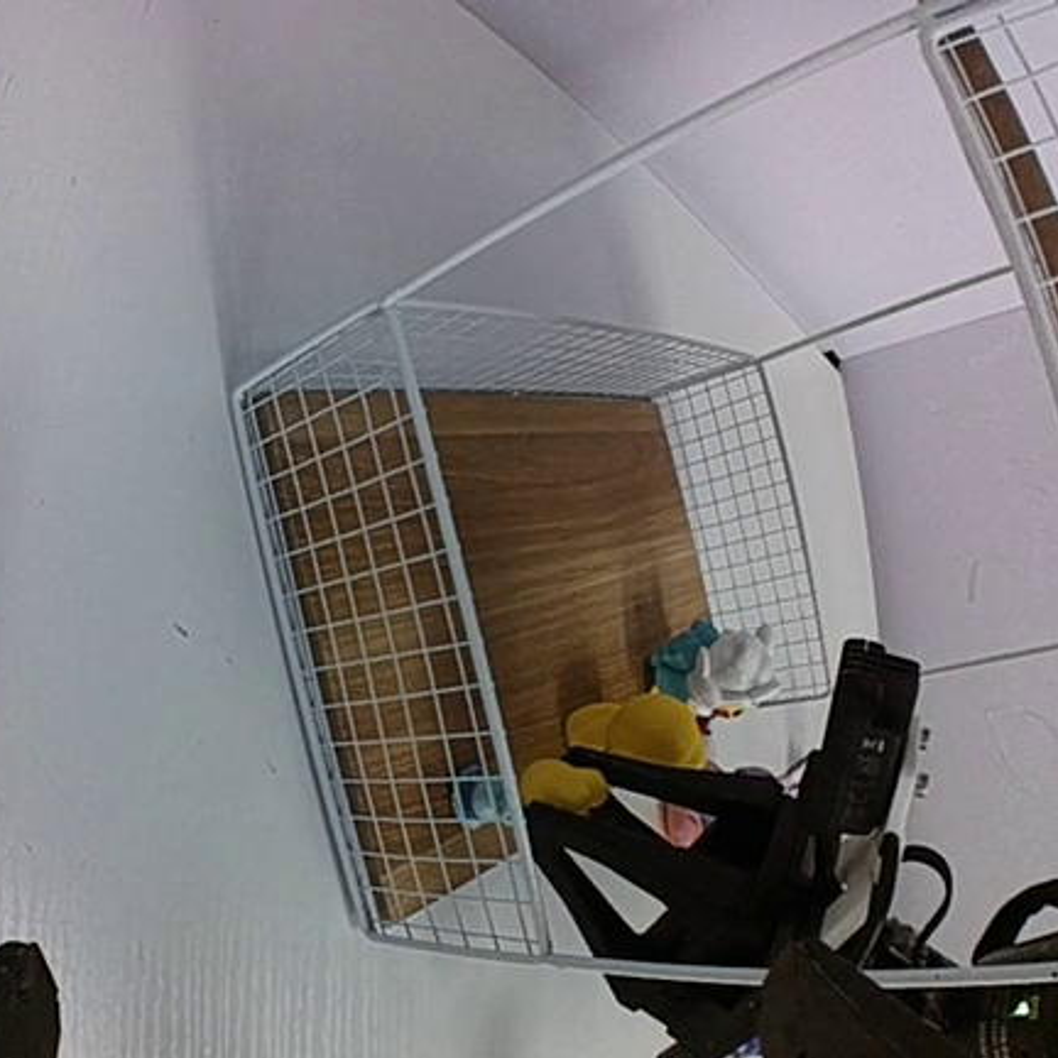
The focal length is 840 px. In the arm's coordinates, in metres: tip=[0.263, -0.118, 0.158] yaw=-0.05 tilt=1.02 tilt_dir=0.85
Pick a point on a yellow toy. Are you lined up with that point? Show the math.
Yellow toy: pixel (650, 728)
Going straight down, the gripper lands at: (1, 884)
Error right in the picture: about 0.237 m
Error up in the picture: about 0.059 m
Picture right, in the arm's axes = (cos(yaw), sin(yaw)) = (cos(-0.05), sin(-0.05)) = (0.999, -0.050)
Picture up, in the arm's axes = (-sin(yaw), cos(yaw)) = (0.050, 0.999)
Move = error right * picture right + error up * picture up = 0.237 * (0.999, -0.050) + 0.059 * (0.050, 0.999) = (0.240, 0.047) m
Target = tip + move = (0.263, -0.118) + (0.240, 0.047) = (0.503, -0.071) m
Length of the move = sqrt(0.240^2 + 0.047^2) = 0.245 m
Lined up (within 0.02 m)? 0.245 >= 0.02, so no
